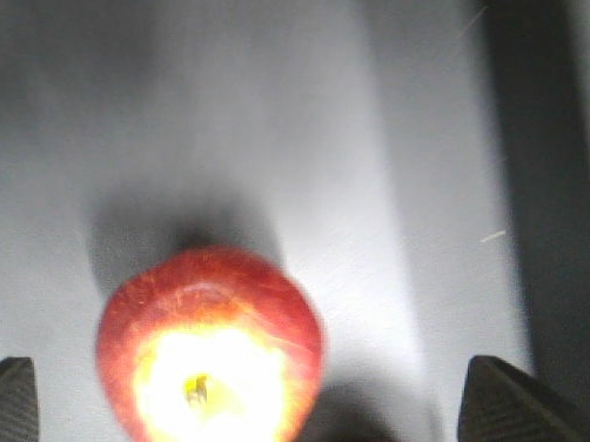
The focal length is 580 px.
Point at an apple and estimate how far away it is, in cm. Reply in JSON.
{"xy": [210, 337], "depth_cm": 15.5}
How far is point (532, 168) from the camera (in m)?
0.226
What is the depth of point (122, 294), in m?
0.169
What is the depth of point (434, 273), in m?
0.235
